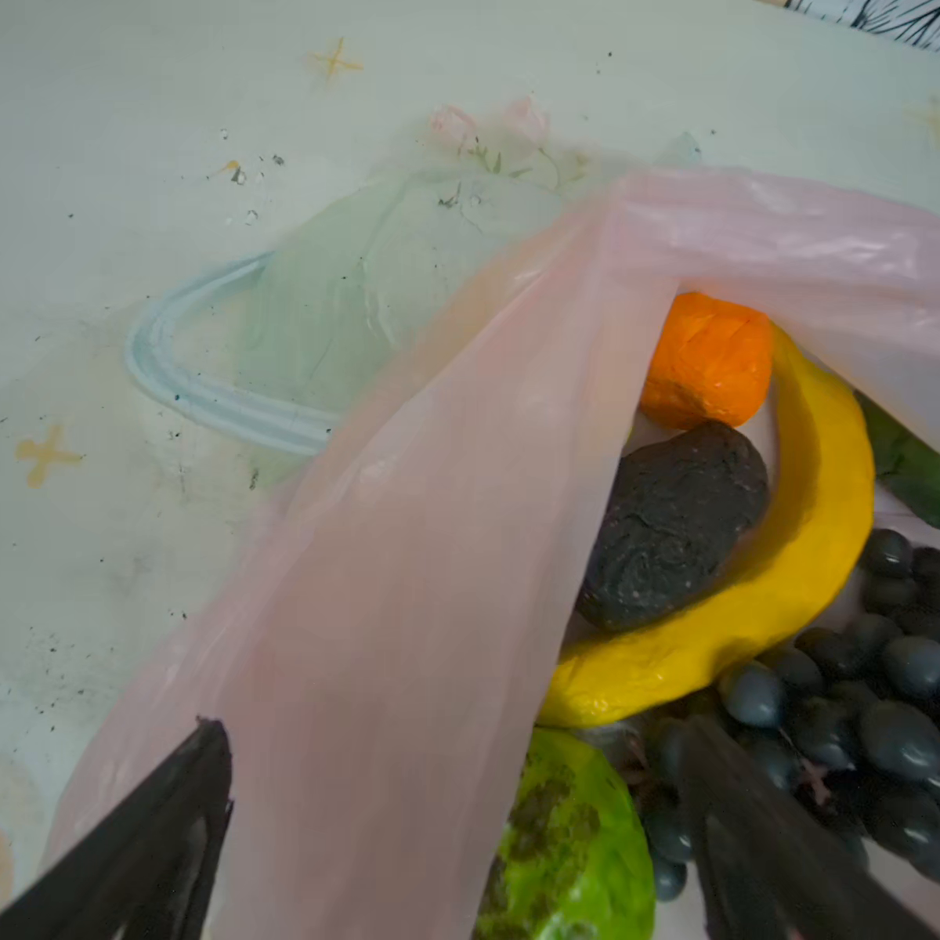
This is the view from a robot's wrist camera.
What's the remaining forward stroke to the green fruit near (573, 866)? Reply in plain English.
Projected onto the approach axis, the distance from the fingertips to the green fruit near (573, 866) comes to 1.1 centimetres.

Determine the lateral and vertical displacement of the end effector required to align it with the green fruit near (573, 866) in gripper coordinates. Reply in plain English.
In the end effector's frame, pointing the fingers straight at the green fruit near (573, 866) calls for a shift of 2.9 centimetres to the right and 5.4 centimetres down.

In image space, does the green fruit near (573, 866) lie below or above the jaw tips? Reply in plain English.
In the photo, the green fruit near (573, 866) is below the jaw tips.

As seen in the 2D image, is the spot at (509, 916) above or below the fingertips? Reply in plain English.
In the 2D image, the spot at (509, 916) is below the fingertips.

